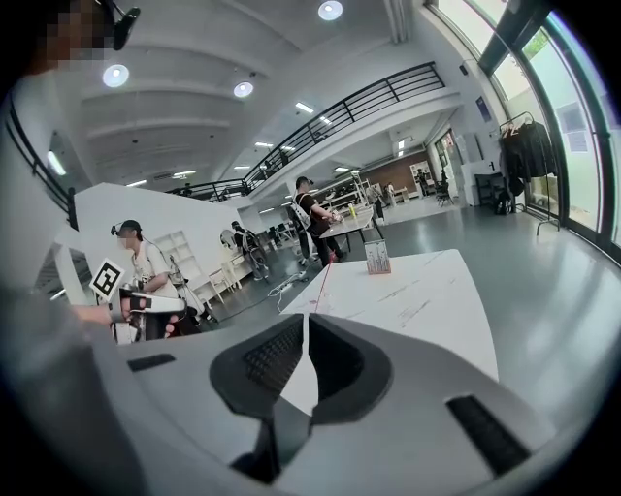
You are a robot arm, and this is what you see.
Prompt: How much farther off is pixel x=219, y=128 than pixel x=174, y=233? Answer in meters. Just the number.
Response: 1.66

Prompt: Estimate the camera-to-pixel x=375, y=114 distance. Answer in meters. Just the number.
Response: 2.62

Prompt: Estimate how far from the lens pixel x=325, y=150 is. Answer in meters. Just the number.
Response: 3.73

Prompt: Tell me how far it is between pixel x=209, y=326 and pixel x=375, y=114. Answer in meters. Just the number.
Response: 5.63

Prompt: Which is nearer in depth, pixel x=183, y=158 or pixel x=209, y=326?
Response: pixel x=209, y=326

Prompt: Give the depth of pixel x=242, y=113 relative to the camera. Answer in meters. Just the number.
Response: 4.07

